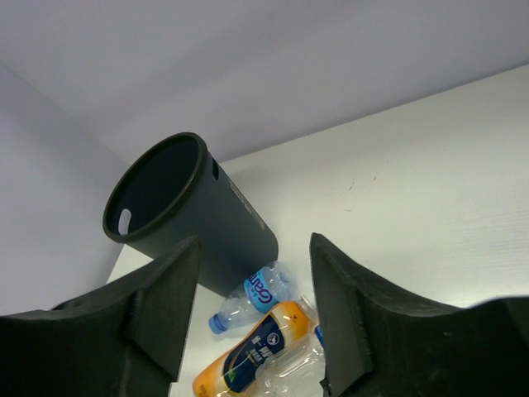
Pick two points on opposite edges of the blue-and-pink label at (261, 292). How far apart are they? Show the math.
True span ≈ 3.6 cm
Edge pixels: (249, 299), (269, 288)
Span in pixels = √((269 − 249)² + (299 − 288)²) = 23 px
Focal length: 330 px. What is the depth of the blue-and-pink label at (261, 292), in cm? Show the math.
Distance from the camera = focal length × true span ÷ span in pixels = 330 × 3.6 ÷ 23 = 51.7 cm
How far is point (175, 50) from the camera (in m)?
0.67
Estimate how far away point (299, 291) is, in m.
0.53
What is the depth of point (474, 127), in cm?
54.1
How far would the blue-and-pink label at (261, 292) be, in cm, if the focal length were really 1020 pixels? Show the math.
Distance from the camera = focal length × true span ÷ span in pixels = 1020 × 3.6 ÷ 23 = 159.7 cm
